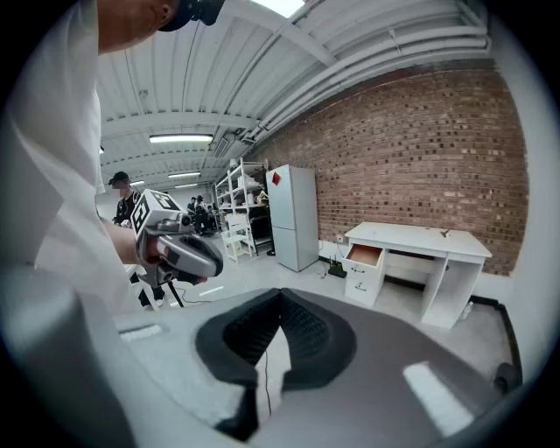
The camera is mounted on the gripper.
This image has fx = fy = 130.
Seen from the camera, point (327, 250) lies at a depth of 6.9 feet.
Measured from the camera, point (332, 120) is 5.0 feet away.
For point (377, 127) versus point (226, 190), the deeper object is point (226, 190).
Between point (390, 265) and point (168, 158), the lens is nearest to point (390, 265).
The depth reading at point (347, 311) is 0.2 feet.
